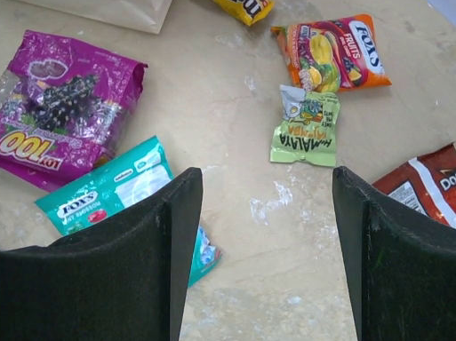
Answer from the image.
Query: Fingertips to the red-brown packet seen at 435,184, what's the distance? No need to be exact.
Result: around 39 centimetres
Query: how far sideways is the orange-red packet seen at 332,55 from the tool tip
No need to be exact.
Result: right 9 centimetres
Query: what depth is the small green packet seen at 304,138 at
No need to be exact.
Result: around 46 centimetres
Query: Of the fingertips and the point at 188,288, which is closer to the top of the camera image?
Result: the fingertips
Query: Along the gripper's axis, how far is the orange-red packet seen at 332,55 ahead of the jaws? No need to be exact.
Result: around 31 centimetres
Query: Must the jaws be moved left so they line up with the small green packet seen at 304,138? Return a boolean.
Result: false
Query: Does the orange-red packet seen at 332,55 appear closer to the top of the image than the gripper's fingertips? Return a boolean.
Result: true
